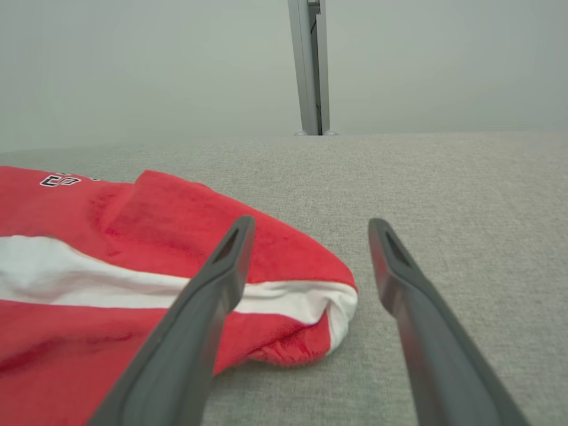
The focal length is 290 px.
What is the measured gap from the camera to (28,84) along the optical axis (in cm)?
74.7

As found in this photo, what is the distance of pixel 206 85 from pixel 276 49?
17.6cm

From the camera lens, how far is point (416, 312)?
0.070 m

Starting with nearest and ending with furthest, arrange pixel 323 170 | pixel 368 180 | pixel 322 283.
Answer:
pixel 322 283 → pixel 368 180 → pixel 323 170

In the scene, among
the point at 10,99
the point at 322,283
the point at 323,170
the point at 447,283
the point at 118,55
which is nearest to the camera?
the point at 322,283

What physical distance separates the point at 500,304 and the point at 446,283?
2.9 cm

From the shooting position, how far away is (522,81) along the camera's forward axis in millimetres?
483

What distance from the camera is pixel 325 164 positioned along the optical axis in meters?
0.287

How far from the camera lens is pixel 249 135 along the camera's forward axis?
68.9 centimetres

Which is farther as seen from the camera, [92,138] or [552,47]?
[92,138]

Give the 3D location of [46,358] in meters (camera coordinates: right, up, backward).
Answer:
(-0.105, -0.064, -0.135)

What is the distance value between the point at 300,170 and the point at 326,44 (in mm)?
385

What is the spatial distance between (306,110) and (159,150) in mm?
352

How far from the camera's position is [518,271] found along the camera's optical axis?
0.514 ft

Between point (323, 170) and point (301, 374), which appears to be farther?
point (323, 170)

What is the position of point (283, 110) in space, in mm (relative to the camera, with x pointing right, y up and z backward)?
(-1, 225, -632)

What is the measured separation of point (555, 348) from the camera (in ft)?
0.400

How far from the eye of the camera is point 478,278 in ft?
0.515

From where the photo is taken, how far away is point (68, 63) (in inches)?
26.96

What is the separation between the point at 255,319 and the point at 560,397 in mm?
137

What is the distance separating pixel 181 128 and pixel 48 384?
66.7 cm

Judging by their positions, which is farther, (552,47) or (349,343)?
(552,47)

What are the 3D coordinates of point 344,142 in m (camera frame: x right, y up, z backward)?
(0.071, 0.083, -0.331)
